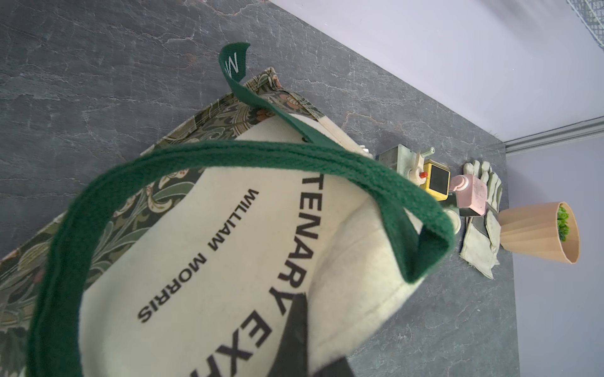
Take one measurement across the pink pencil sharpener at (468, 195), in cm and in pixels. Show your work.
True span ≈ 8.9 cm
Edge pixels: (468, 174), (468, 215)
Apparent span = 215 − 174 = 41 px
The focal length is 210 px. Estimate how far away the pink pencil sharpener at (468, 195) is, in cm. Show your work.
Distance from the camera = focal length × true span ÷ apparent span = 210 × 8.9 ÷ 41 = 45.6 cm
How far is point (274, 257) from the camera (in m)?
0.106
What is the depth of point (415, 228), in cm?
8.7
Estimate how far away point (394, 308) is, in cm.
7.4
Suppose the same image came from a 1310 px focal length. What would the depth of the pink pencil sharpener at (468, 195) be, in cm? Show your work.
Distance from the camera = focal length × true span ÷ apparent span = 1310 × 8.9 ÷ 41 = 284.4 cm
